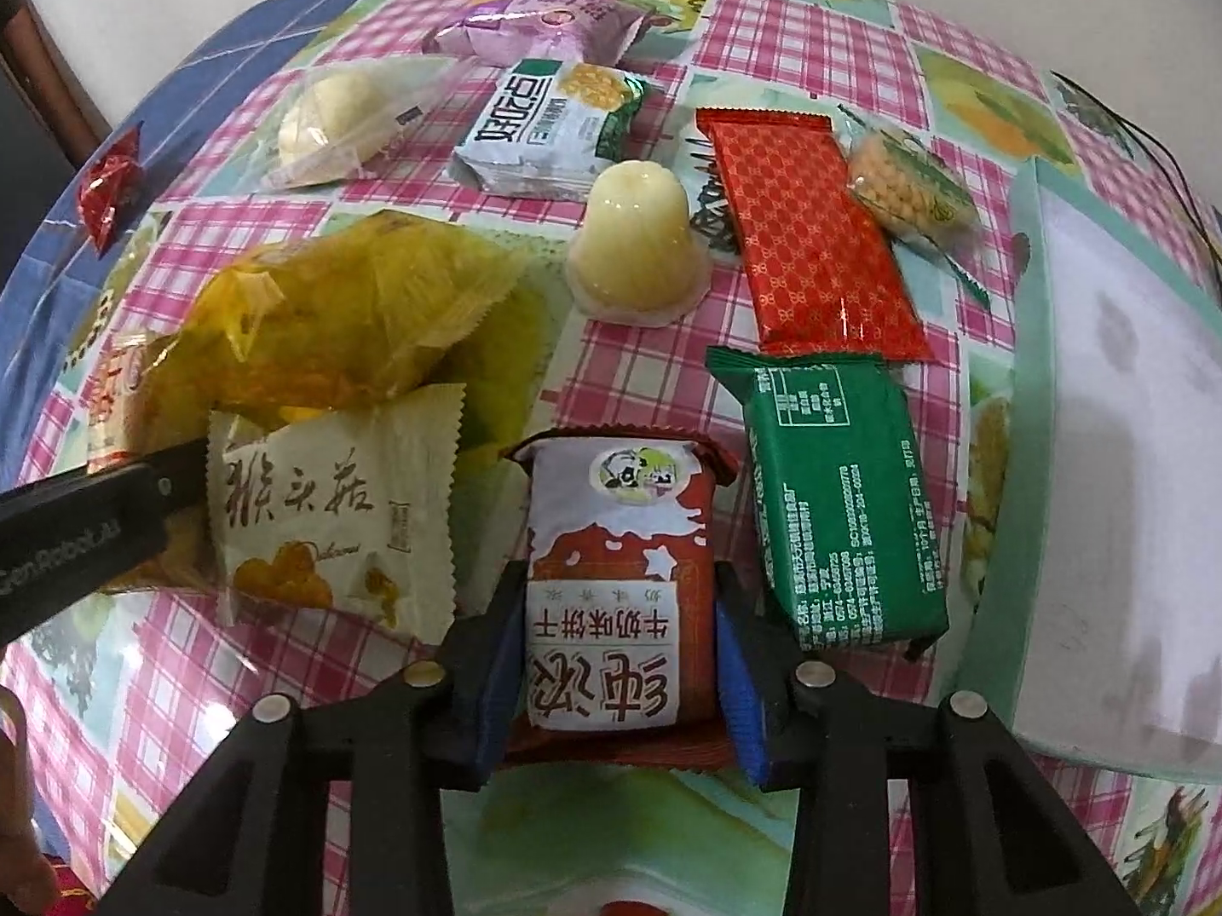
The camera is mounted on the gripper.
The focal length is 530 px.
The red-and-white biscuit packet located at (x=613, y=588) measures 3.8 cm across.
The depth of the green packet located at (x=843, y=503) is 10.8 cm.
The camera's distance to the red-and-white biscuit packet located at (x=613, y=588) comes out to 10.1 cm.
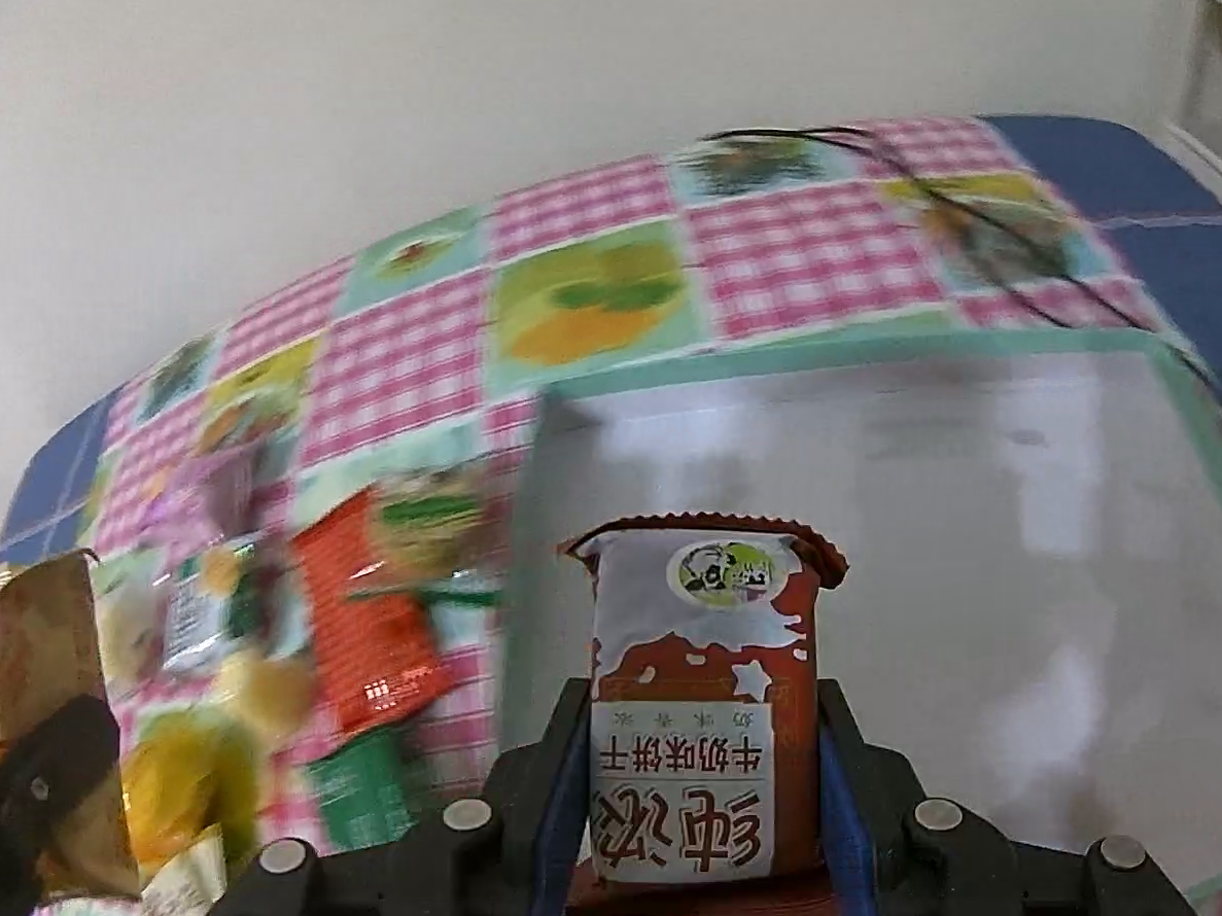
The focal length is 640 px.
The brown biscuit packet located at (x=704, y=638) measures 3.8 cm across.
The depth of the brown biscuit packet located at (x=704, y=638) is 10.6 cm.
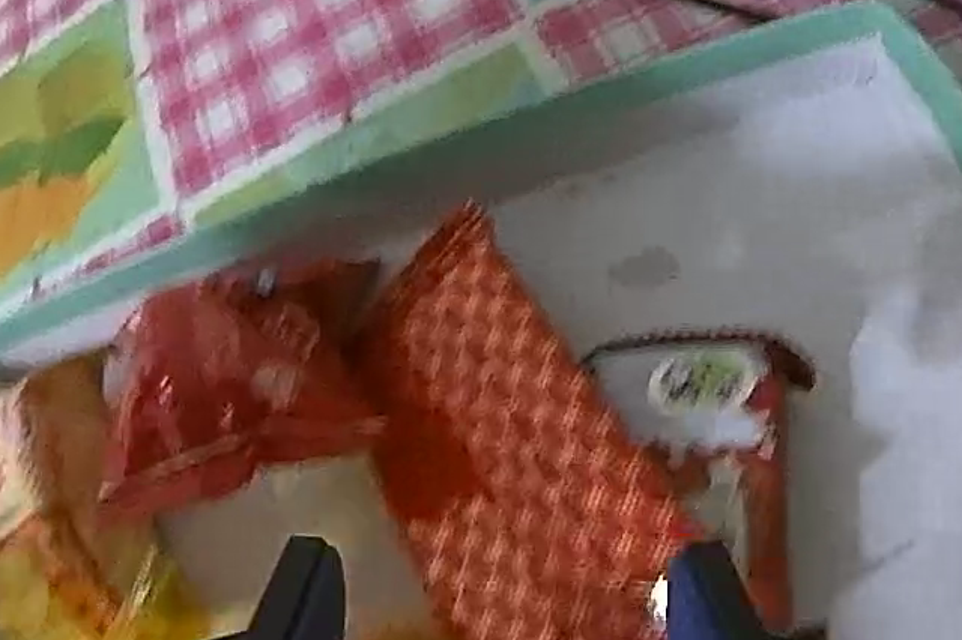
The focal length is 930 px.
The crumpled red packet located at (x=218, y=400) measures 5.7 cm across.
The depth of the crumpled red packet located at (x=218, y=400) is 18.9 cm.
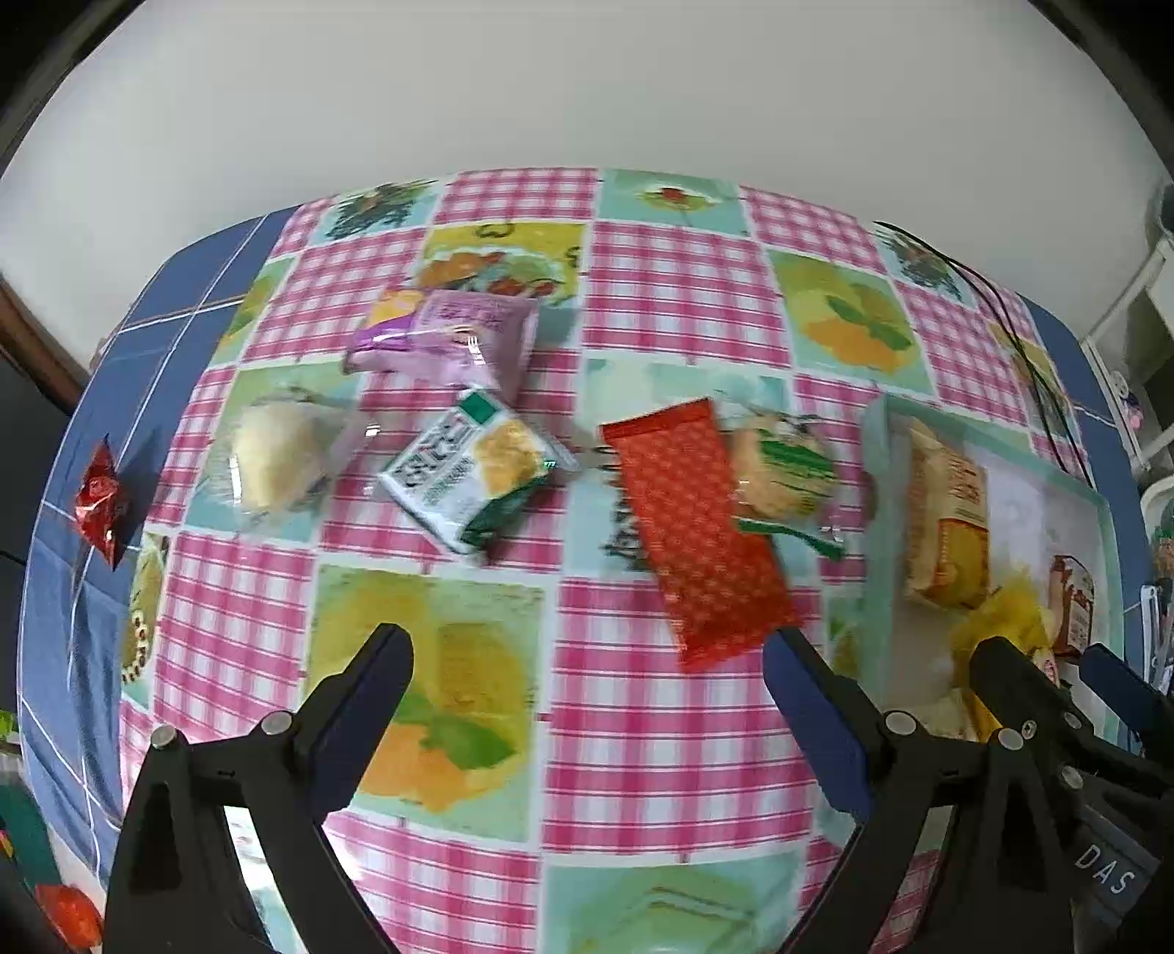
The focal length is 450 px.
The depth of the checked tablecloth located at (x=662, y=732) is 16.9 cm.
